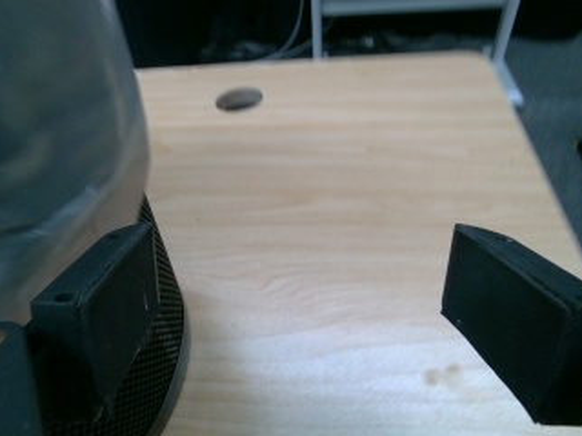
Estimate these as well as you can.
Does pixel column 424, row 275 appear closer to the camera than pixel column 410, row 133 in this picture? Yes or no?
yes

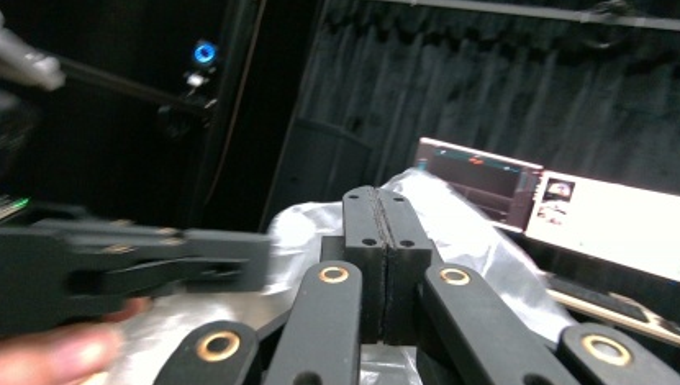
Does pixel column 530, row 189 appear closer to the camera than pixel column 97, row 56 in this picture? Yes or no?
no

